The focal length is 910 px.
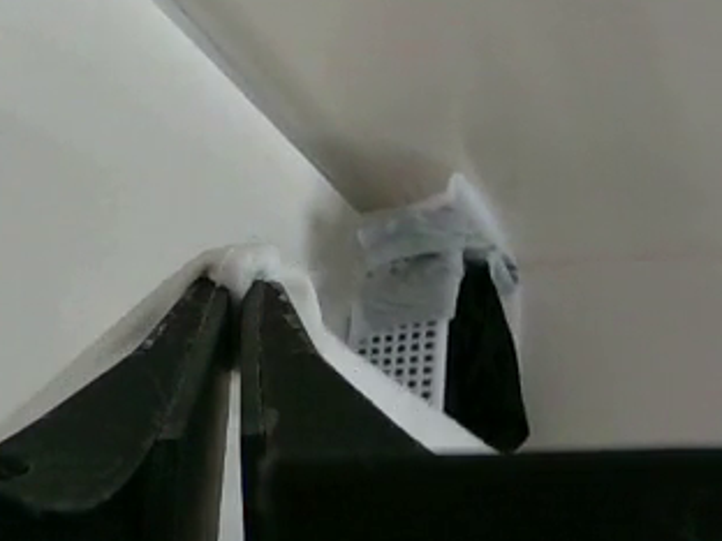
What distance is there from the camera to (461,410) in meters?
0.857

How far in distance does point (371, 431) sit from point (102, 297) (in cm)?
46.1

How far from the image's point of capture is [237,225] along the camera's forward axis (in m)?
0.666

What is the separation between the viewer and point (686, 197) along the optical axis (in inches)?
32.50

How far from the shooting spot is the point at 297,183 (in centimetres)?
76.0

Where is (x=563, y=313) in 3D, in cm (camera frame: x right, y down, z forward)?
(21.2, 4.4, 99.2)

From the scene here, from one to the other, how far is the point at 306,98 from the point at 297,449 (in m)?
0.672

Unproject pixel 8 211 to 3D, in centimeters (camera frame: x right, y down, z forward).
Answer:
(-18.4, -3.0, 45.3)

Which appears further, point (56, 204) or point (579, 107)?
point (579, 107)

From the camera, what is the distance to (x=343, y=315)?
829 millimetres

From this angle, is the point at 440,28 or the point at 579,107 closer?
the point at 440,28

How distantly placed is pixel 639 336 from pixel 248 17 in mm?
537

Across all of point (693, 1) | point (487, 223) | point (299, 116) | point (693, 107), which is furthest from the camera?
point (487, 223)

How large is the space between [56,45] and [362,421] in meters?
0.461

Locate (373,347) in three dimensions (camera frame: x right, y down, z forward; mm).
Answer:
(9, 66, 798)

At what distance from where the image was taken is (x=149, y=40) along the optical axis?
57.4 centimetres

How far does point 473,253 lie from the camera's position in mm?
890

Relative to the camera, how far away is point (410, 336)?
771 millimetres

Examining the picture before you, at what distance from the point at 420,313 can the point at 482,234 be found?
0.499 ft

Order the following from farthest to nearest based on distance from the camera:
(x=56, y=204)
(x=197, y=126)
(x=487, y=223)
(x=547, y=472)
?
(x=487, y=223)
(x=197, y=126)
(x=56, y=204)
(x=547, y=472)

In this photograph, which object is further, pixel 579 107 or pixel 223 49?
pixel 579 107

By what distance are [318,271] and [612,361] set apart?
0.344 metres

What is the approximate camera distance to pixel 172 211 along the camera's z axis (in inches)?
23.19
